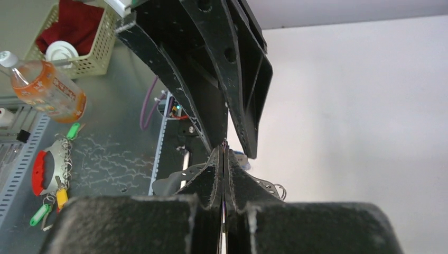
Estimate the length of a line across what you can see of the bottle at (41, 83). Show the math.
Real span ~ 10.3 cm
Edges: (29, 104), (53, 65)
Apparent span = sqrt((53 - 29)**2 + (104 - 65)**2) = 46 px
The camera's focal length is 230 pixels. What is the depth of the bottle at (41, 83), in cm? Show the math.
Distance from the camera = focal length * real span / apparent span = 230 * 10.3 / 46 = 51.5 cm
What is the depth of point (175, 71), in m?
0.157
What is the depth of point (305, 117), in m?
0.527
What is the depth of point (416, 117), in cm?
48.9
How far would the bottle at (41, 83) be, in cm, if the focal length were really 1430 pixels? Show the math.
Distance from the camera = focal length * real span / apparent span = 1430 * 10.3 / 46 = 320.2 cm
